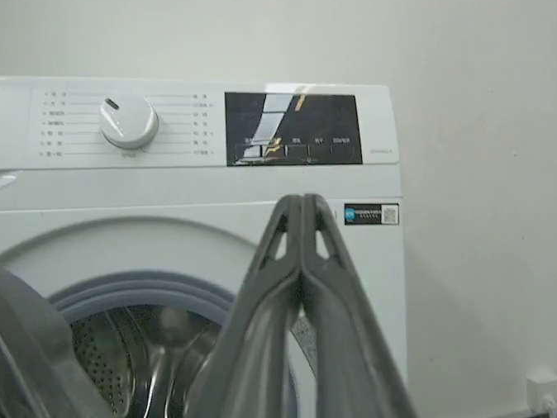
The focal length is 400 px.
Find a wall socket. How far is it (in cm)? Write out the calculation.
Pixel: (541, 380)
Endpoints: (545, 367), (545, 412)
Span in pixels = 412 - 367 = 45 px
True span ≈ 11.9 cm
Distance from the camera = focal length × true span / span in pixels = 400 × 11.9 / 45 = 105.8 cm
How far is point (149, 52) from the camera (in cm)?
95.7
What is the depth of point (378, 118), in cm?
46.7
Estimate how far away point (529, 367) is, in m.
1.120
